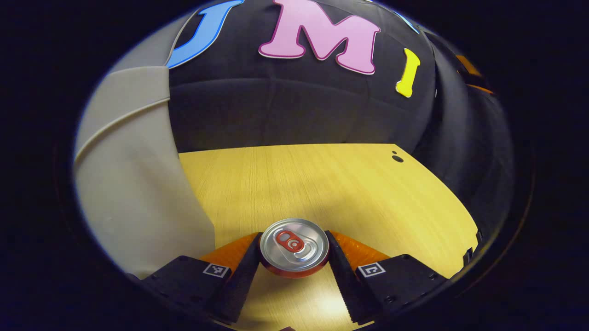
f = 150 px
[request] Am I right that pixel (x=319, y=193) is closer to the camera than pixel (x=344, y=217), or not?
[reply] No
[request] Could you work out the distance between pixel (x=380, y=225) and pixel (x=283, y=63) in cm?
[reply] About 50.4 centimeters
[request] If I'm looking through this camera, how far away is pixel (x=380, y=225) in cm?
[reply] About 26.8 centimeters
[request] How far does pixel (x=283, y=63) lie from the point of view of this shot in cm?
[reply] About 28.4 centimeters
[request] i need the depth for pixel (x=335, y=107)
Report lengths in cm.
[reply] About 43.0 centimeters
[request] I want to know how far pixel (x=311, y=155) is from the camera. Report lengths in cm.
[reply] About 47.3 centimeters
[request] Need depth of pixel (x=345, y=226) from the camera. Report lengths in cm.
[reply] About 26.9 centimeters
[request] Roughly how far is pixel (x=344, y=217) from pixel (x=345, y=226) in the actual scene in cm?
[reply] About 2.4 centimeters
